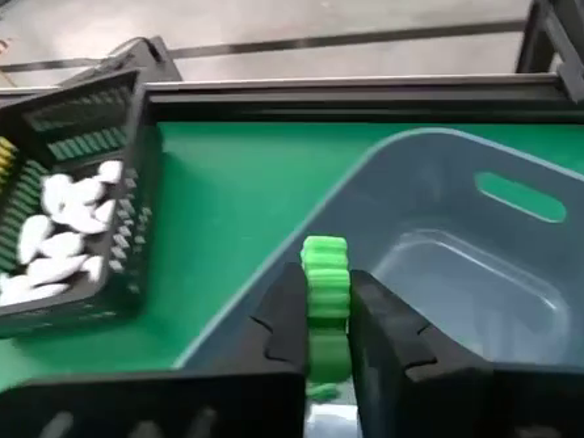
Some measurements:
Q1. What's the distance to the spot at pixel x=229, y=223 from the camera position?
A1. 0.241 meters.

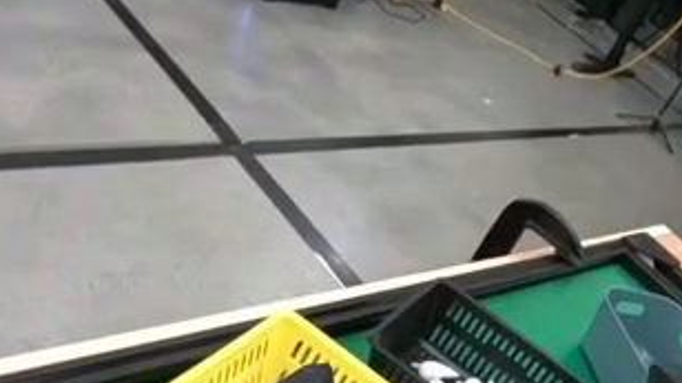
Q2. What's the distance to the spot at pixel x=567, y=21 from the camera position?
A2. 5.490 meters.

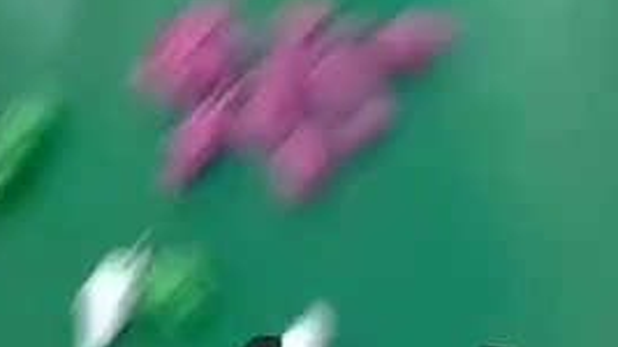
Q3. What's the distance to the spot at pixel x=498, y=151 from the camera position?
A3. 0.255 meters.

